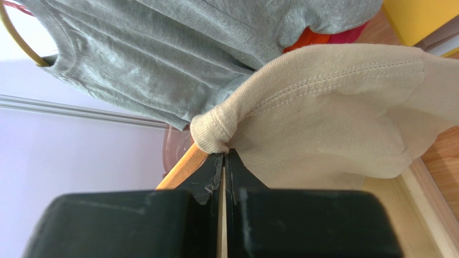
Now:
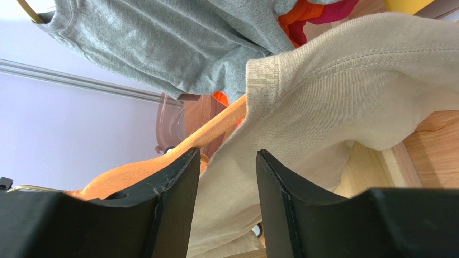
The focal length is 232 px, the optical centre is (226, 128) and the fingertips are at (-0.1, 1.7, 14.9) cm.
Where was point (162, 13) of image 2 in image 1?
[164, 51]
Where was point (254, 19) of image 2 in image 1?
[259, 54]
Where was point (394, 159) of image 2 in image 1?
[420, 190]
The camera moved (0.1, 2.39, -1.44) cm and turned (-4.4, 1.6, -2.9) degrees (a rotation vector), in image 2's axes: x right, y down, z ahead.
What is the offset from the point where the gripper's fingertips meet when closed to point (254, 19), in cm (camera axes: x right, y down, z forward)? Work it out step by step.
Match in image 1: (259, 54)
Lens distortion: small
Corrected for the turn = (259, 54) rotated by (4.4, -1.6, 2.9) degrees = (257, 36)
Disparity in y = 36 − 19 = 17 px
Pixels from centre = 36 − 128 = -92 px
Depth = (focal length × move down − pixels from centre × move ahead) / disparity = (232 × 2.39 − (-92) × (-1.44)) / 17 = (554.48 − 132.48) / 17 = 422 / 17 = 24.8 cm
Right of the camera = (x − centre x) × depth / focal length = (254 − 226) × 24.8 / 232 = 3.0 cm
Down from the camera = (y − centre y) × depth / focal length = (19 − 128) × 24.8 / 232 = -11.7 cm
Offset = (right, down, depth) − fingertips = (3.0, -11.7, 24.8) − (-0.1, 1.7, 14.9) = (3.1, -13.4, 9.9) cm
Between the fingers? no
